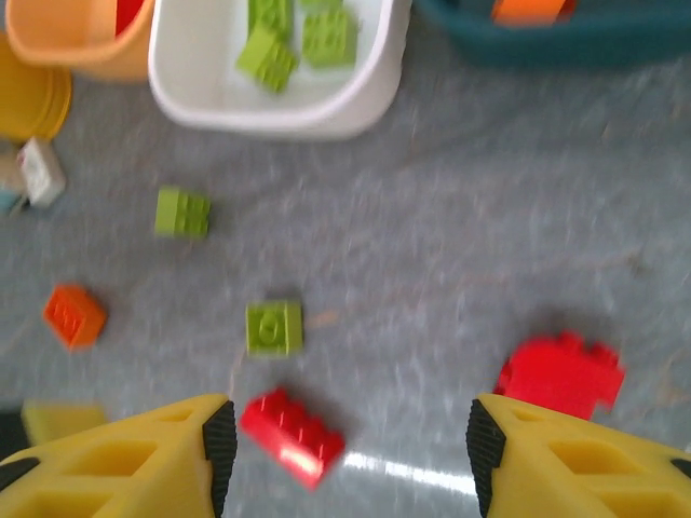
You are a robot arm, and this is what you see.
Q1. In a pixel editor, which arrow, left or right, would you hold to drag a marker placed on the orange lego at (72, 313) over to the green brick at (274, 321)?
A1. right

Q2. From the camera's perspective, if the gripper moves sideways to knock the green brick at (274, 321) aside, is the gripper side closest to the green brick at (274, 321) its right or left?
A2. left

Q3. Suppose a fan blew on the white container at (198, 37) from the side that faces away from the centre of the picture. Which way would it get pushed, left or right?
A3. right

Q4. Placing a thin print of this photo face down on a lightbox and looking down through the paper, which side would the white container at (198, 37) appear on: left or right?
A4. right

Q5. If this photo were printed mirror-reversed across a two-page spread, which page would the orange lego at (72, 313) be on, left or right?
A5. right

